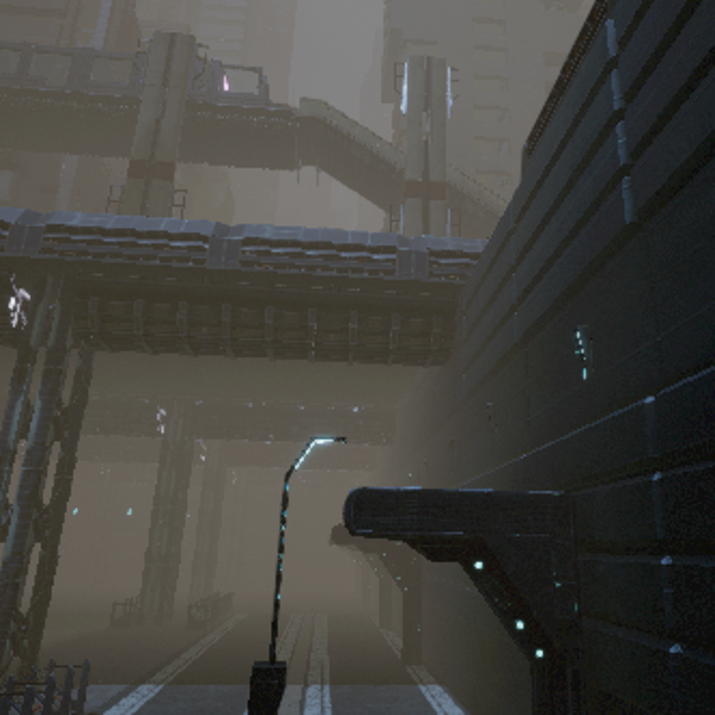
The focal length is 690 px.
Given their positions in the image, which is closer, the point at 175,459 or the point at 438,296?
the point at 438,296

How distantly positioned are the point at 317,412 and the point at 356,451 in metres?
15.5

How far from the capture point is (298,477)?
7524 centimetres

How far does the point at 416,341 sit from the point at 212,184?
6342cm

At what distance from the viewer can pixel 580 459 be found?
35.3 feet

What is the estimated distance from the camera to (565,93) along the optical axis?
13.0 metres

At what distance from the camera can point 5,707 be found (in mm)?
14142

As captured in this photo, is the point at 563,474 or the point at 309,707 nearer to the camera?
the point at 563,474

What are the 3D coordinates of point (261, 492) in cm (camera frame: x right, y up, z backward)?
(-1015, -1429, -7823)

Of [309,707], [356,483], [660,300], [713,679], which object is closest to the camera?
[713,679]

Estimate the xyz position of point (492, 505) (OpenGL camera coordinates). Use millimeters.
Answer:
(2148, -2261, -10935)

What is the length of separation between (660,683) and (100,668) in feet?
74.2

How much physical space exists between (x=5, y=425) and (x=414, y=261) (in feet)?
43.2

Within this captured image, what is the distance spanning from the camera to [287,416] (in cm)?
4164

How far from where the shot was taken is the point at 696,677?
23.7 ft

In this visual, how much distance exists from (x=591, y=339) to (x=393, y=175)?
94.5 ft

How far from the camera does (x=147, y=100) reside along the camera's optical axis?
1408 inches

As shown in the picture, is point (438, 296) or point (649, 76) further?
point (438, 296)

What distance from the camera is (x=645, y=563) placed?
8454mm

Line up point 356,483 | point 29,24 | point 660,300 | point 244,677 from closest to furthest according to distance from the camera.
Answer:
point 660,300 < point 244,677 < point 29,24 < point 356,483

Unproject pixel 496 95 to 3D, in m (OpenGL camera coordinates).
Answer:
(11.51, 21.64, -54.14)

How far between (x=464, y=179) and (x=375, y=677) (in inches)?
999

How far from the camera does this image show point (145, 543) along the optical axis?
3013 inches
